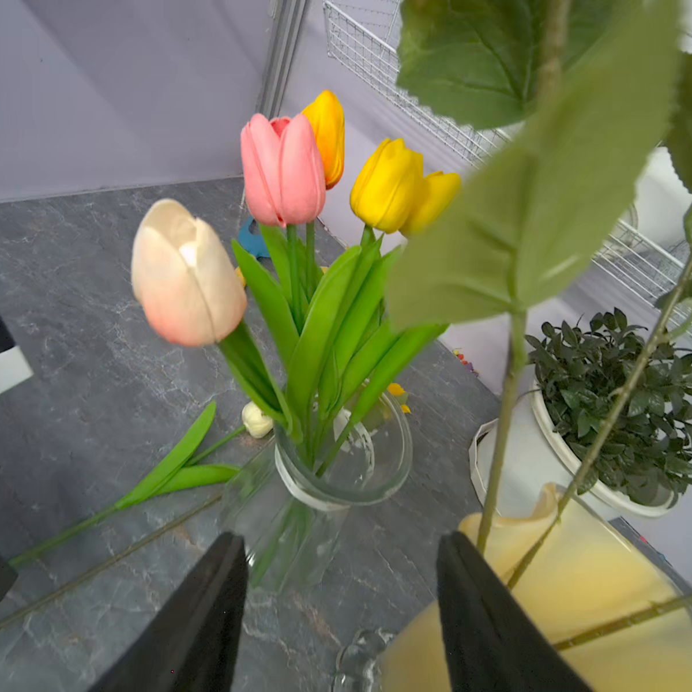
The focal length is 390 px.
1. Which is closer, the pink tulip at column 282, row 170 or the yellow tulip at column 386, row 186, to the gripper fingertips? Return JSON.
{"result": "pink tulip"}
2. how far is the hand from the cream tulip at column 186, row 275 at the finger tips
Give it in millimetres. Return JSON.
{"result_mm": 88}
